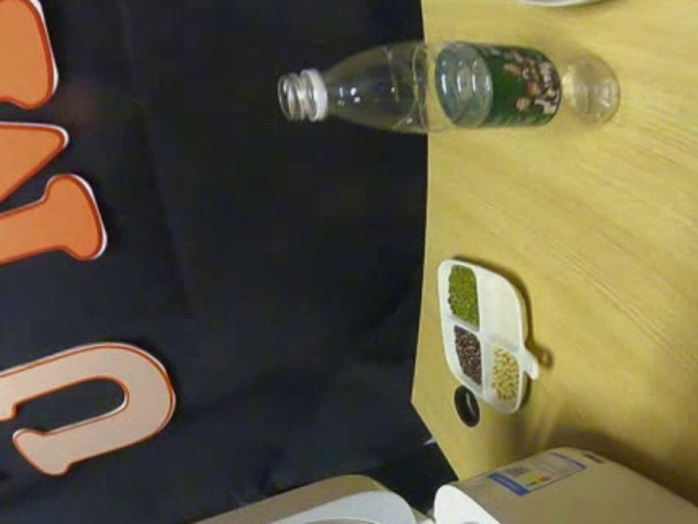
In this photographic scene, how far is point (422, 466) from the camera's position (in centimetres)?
109.0

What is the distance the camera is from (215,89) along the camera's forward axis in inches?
21.82

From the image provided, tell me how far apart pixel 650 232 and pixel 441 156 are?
1.017 ft

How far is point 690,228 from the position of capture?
297 millimetres

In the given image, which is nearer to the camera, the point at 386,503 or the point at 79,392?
the point at 386,503

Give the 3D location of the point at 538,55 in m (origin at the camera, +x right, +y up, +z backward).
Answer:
(0.129, 0.161, -0.304)

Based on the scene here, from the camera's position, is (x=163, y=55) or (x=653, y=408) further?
(x=163, y=55)

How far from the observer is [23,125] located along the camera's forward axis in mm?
477

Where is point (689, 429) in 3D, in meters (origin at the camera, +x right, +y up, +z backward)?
(0.270, -0.124, -0.317)

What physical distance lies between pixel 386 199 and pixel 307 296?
0.664 feet

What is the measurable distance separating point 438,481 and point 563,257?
2.672 feet

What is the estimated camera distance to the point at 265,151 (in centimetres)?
61.9

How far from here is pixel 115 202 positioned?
576mm

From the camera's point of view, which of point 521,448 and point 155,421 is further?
point 155,421

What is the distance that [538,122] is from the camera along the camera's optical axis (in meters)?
0.328

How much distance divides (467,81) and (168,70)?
370mm

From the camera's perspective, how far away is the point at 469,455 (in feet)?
2.428
